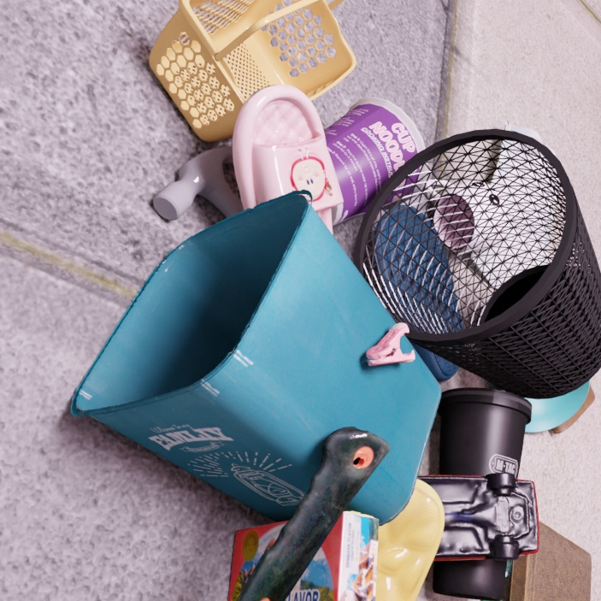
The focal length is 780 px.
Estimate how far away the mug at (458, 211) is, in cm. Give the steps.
Endpoints: (432, 215), (505, 215)
Physical size: about 9.3 cm
Size in pixels = 505 - 432 = 73 px
Depth = focal length * physical size / size in pixels = 780 * 9.3 / 73 = 99.4 cm
